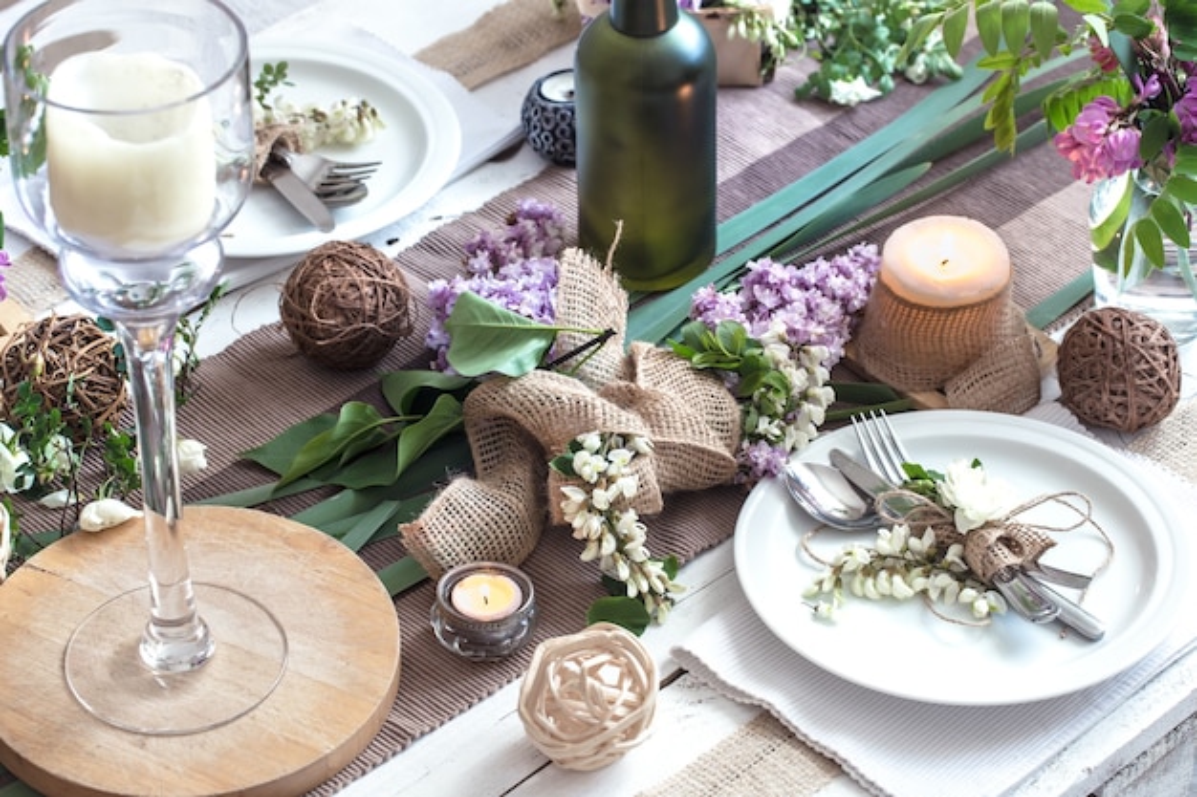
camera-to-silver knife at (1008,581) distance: 1.5 metres
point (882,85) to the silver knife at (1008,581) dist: 0.6 metres
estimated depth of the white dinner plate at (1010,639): 1.5 metres
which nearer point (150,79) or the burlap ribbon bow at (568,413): Point (150,79)
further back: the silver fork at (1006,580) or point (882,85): Point (882,85)
